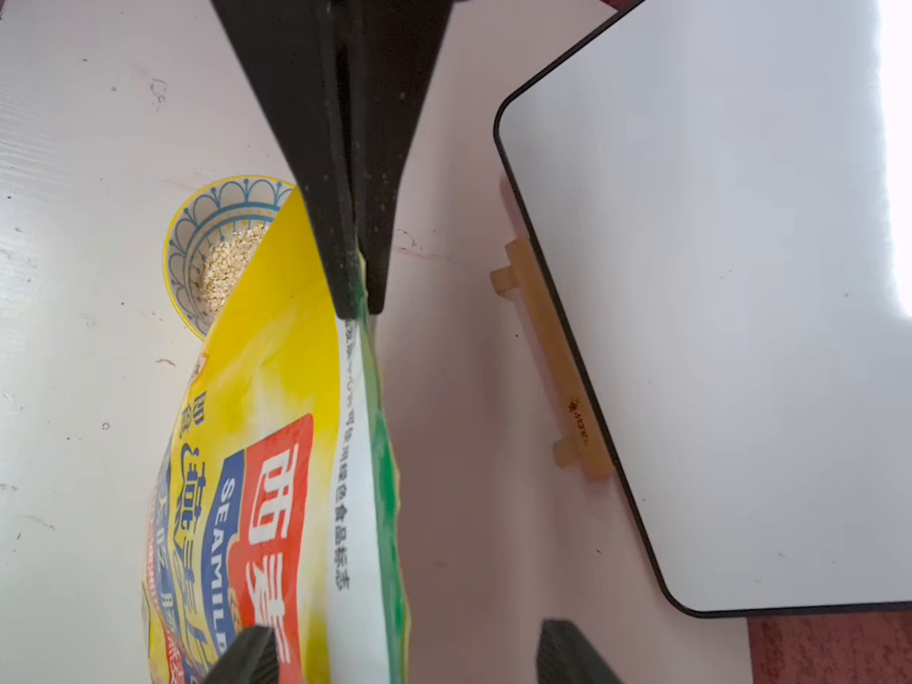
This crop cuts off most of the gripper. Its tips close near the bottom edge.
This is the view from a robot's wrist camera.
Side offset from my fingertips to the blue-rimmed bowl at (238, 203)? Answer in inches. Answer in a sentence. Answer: To line the gripper up with the blue-rimmed bowl at (238, 203), it needs to move 4.5 inches left.
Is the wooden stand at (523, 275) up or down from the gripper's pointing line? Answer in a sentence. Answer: In gripper coordinates, pointing straight at the wooden stand at (523, 275) requires the gripper to move down.
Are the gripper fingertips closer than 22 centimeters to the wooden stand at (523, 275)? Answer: No
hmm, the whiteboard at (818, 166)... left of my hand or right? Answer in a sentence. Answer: Relative to the gripper, the whiteboard at (818, 166) is on the right.
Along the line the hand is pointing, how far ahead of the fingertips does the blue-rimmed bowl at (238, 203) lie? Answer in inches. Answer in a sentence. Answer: To be level with the blue-rimmed bowl at (238, 203), the gripper must still advance 11.5 inches.
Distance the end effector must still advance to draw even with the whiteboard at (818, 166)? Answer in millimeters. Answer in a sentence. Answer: Depth-wise, along the approach, the whiteboard at (818, 166) lies in front of the fingers by 272 millimeters.
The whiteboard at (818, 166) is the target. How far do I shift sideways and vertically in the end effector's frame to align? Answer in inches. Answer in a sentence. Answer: To line the gripper up with the whiteboard at (818, 166) in its own frame, it should move 10.1 inches right and 2.0 inches up.
